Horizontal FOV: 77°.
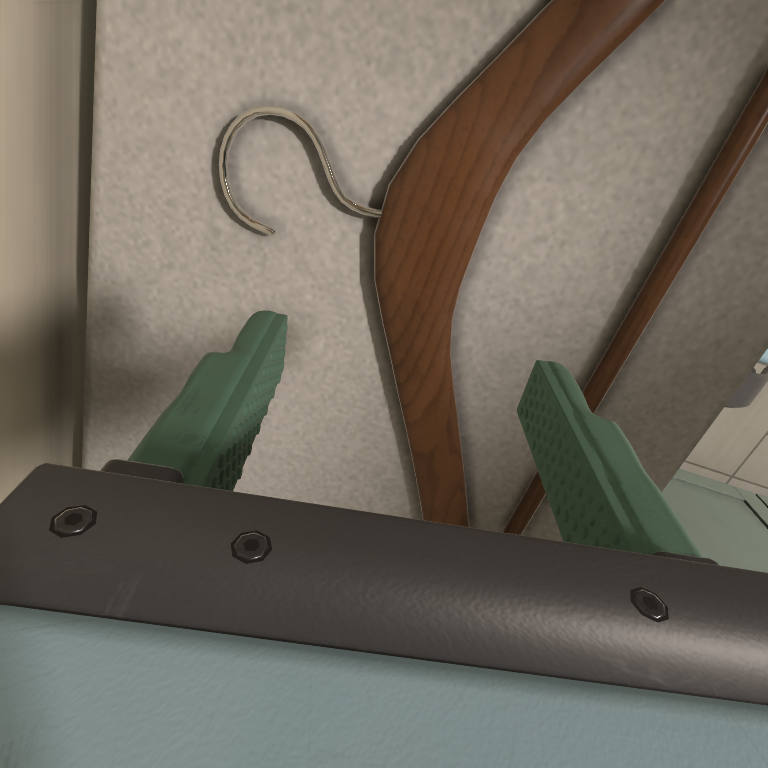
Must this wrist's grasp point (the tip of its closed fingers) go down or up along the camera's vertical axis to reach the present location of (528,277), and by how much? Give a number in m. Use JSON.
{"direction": "up", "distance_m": 0.050}

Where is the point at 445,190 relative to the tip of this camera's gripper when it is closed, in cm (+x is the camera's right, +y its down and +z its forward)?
(2.2, -8.5, 7.6)

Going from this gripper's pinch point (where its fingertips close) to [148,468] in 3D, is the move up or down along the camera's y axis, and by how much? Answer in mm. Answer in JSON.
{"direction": "down", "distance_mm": 20}

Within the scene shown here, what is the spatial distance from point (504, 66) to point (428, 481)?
0.22m

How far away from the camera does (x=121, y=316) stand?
11.32 inches

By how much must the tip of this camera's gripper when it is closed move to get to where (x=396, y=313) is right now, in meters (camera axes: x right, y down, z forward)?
(-0.001, -0.031, 0.105)

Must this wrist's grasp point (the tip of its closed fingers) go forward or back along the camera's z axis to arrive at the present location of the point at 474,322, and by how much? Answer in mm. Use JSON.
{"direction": "forward", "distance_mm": 117}

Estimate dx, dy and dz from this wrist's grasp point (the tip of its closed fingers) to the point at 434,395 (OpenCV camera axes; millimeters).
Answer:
(21, 13, 123)

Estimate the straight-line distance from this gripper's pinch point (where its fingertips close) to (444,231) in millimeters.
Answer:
110

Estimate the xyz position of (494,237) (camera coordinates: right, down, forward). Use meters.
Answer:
(0.057, -0.075, 0.249)

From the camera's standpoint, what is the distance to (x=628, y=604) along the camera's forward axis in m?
0.06

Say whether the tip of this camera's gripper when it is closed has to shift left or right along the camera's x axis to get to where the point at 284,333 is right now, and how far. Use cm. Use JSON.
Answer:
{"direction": "left", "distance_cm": 3.7}

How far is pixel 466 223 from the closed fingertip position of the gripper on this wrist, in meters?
0.11

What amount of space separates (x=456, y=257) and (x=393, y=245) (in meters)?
0.03

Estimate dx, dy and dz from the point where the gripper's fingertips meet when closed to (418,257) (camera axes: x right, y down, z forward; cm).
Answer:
(1.0, -5.7, 9.1)

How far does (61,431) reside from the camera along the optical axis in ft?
1.14

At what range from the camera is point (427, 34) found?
0.21 meters

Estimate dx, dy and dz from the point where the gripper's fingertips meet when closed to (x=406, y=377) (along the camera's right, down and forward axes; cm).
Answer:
(0.5, 0.2, 12.0)

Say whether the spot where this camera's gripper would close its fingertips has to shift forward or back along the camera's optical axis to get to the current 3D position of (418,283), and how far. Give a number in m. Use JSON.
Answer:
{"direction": "forward", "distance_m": 0.096}

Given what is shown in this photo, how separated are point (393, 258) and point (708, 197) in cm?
14.7
